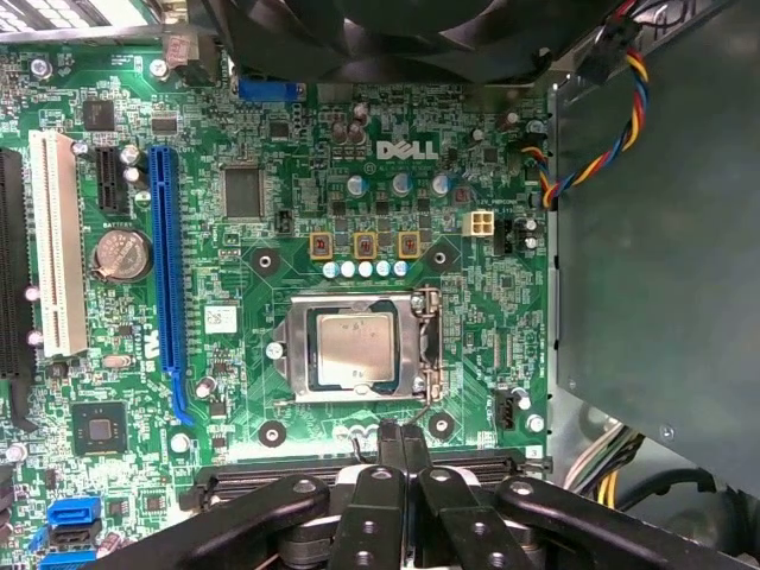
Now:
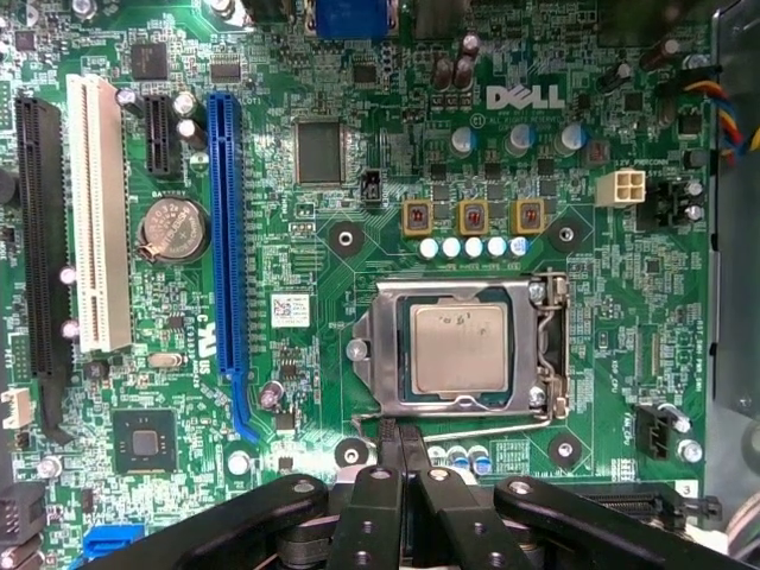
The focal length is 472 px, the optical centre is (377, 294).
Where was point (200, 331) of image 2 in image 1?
[145, 337]
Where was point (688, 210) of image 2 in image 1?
[526, 241]
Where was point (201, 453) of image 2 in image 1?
[148, 436]
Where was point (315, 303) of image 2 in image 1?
[241, 313]
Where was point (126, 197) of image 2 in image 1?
[80, 228]
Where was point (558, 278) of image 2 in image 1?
[433, 292]
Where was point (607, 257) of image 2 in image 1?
[472, 275]
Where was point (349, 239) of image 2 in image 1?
[268, 262]
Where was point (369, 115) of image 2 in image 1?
[283, 163]
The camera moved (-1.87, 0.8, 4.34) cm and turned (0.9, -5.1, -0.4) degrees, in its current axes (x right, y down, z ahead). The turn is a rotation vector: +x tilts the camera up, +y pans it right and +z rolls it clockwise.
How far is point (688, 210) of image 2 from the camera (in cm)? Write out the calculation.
Same point in image 1: (526, 241)
Lens distortion: small
With the camera's turn undone = (526, 241) rotated by (-0.9, 5.1, 0.4) degrees = (574, 248)
Parallax in x = 574 - 688 = -114 px
Pixels from centre = 574 - 377 = 197 px
Depth = (focal length * move right - pixels from centre * move ahead) / parallax = (472 * (-1.87) - 197 * 4.34) / (-114) = (-882.64 - 854.98) / (-114) = -1737.62 / (-114) = 15.2 cm
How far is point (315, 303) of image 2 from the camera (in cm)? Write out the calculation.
Same point in image 1: (241, 313)
Lens distortion: small
With the camera's turn undone = (241, 313) rotated by (-0.9, 5.1, 0.4) degrees = (285, 319)
Parallax in x = 285 - 315 = -30 px
Pixels from centre = 285 - 377 = -92 px
Depth = (focal length * move right - pixels from centre * move ahead) / parallax = (472 * (-1.87) - (-92) * 4.34) / (-30) = (-882.64 - (-399.28)) / (-30) = -483.36 / (-30) = 16.1 cm
